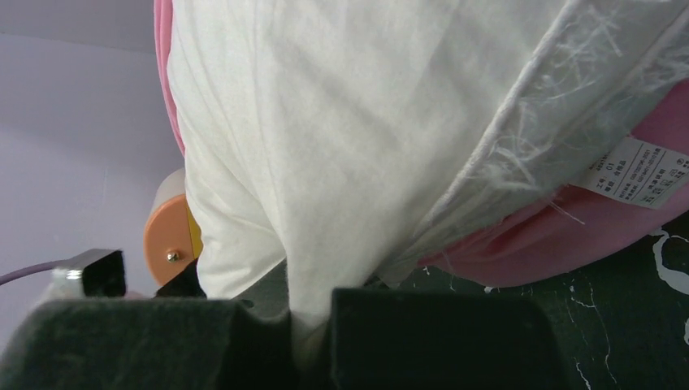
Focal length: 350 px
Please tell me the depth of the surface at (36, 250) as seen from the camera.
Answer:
665 mm.
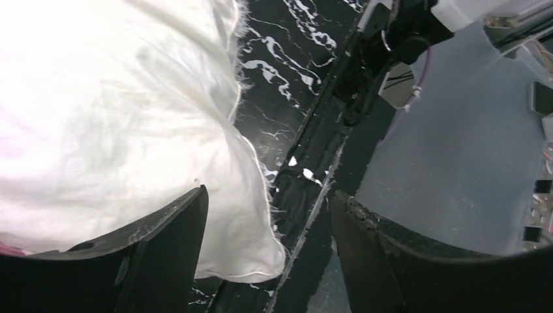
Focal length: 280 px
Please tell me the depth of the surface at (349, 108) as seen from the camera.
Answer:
436 mm.
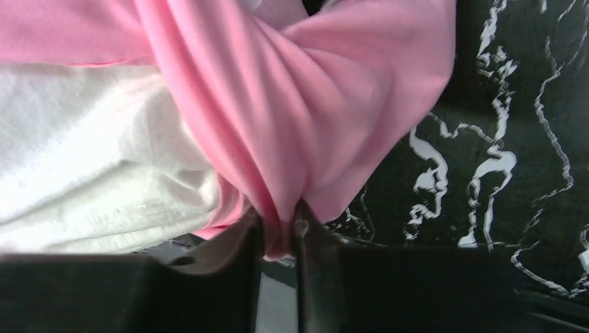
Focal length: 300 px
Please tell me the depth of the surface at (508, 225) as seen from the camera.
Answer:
207 mm.
